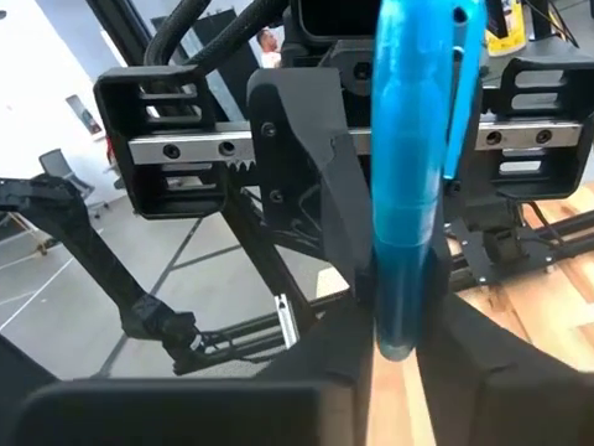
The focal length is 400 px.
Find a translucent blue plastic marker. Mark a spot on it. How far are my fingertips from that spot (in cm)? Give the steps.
Where the fingertips would meet: at (395, 294), depth ≈ 10.9 cm
Translucent blue plastic marker: at (413, 56), depth ≈ 6.1 cm
Forward = object depth - fingertip depth = 6.1 - 10.9 = -4.8 cm
Right of the fingertips ≈ -0.2 cm
Down from the fingertips ≈ -4.4 cm
Straight-line distance = sqrt(forward^2 + right^2 + down^2) = sqrt((-4.8)^2 + (-0.2)^2 + (-4.4)^2) = 6.5 cm
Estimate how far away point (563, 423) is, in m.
0.043
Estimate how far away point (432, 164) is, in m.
0.070
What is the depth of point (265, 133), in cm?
13.0
